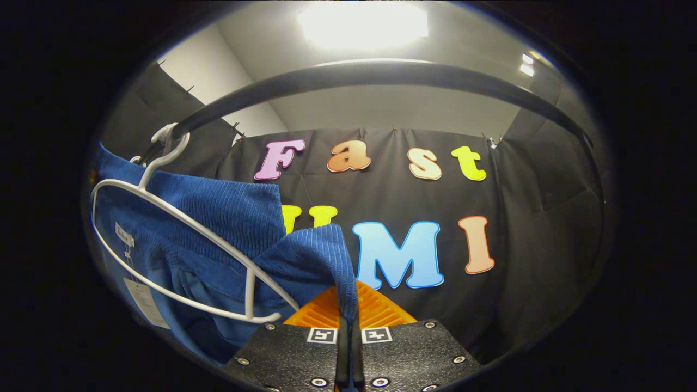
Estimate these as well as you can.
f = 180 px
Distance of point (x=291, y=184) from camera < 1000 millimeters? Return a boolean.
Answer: true
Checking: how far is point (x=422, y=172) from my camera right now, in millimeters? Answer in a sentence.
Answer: The depth of point (x=422, y=172) is 795 millimeters.
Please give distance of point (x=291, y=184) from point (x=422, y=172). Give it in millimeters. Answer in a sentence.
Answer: The direct distance between point (x=291, y=184) and point (x=422, y=172) works out to 645 millimeters.
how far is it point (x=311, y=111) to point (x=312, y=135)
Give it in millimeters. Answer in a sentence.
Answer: Measured point to point, point (x=311, y=111) and point (x=312, y=135) are 1535 millimeters apart.
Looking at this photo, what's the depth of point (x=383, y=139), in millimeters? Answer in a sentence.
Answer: The distance from the camera to point (x=383, y=139) is 952 millimeters.
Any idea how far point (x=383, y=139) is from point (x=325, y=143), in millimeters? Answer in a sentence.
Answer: From point (x=383, y=139) to point (x=325, y=143) it is 342 millimeters.
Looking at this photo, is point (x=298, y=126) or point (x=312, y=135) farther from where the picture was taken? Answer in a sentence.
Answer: Of the pair point (x=298, y=126) and point (x=312, y=135), the one farther out is point (x=298, y=126).
